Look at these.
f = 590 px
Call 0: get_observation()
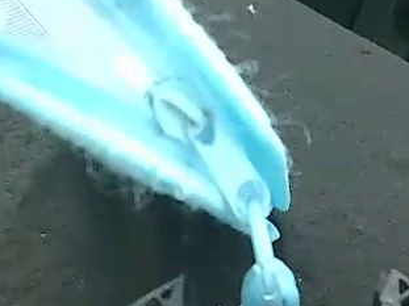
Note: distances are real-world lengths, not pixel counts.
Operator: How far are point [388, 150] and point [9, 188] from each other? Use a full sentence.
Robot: The real-world distance between point [388, 150] and point [9, 188] is approximately 19.9 centimetres.
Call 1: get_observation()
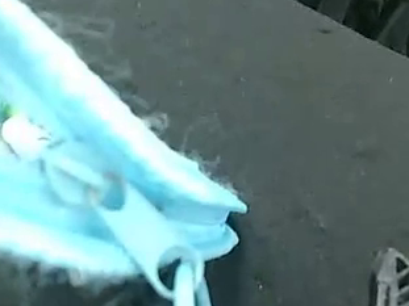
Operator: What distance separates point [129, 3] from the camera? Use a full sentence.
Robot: From the lens, point [129, 3] is about 38.8 centimetres away.
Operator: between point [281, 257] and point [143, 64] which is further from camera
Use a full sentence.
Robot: Between point [143, 64] and point [281, 257], the one that lies farther from the camera is point [143, 64].
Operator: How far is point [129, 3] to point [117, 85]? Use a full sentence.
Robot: Measured in 3D, the distance from point [129, 3] to point [117, 85] is 8.4 centimetres.
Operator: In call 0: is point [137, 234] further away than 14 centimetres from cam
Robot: yes
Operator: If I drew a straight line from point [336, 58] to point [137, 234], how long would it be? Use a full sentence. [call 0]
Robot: From point [336, 58] to point [137, 234] it is 19.9 centimetres.
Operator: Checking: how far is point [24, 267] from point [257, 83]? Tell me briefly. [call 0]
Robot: Straight-line distance, point [24, 267] to point [257, 83]: 17.4 centimetres.
